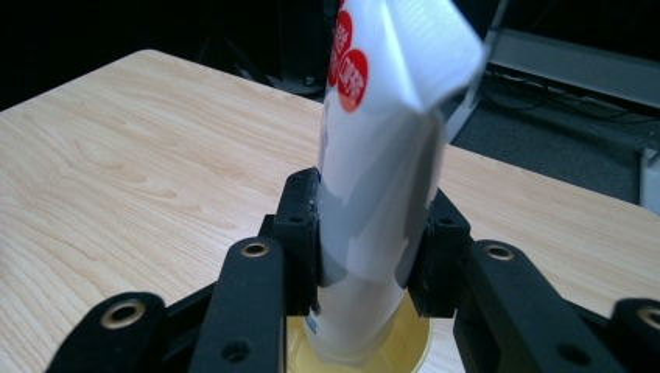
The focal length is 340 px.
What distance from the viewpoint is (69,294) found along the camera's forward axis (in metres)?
0.287

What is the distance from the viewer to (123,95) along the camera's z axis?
0.509 m

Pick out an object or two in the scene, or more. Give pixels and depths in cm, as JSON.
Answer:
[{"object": "white tube", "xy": [382, 193], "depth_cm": 6.4}]

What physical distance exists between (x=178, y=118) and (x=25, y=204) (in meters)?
0.194

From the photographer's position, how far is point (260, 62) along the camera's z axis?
156.5cm

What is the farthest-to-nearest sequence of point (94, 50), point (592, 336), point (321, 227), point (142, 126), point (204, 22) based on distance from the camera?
1. point (204, 22)
2. point (94, 50)
3. point (142, 126)
4. point (321, 227)
5. point (592, 336)

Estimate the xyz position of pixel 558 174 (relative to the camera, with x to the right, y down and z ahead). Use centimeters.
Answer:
(87.3, -4.3, 128.3)

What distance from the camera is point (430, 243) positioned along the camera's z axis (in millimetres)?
78

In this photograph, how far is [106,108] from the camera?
0.485 metres

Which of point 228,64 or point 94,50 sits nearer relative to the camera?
point 94,50

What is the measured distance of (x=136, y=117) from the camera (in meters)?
0.468

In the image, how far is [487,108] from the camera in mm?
1592

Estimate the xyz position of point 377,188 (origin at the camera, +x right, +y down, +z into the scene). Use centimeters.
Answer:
(0.9, 0.1, 6.4)

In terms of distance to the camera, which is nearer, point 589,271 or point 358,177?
point 358,177

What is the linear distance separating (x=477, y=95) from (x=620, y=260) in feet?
4.691

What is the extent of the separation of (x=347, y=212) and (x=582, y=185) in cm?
150.2

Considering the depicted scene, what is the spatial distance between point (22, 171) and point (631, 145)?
6.277 ft

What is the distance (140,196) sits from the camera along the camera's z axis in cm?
36.5
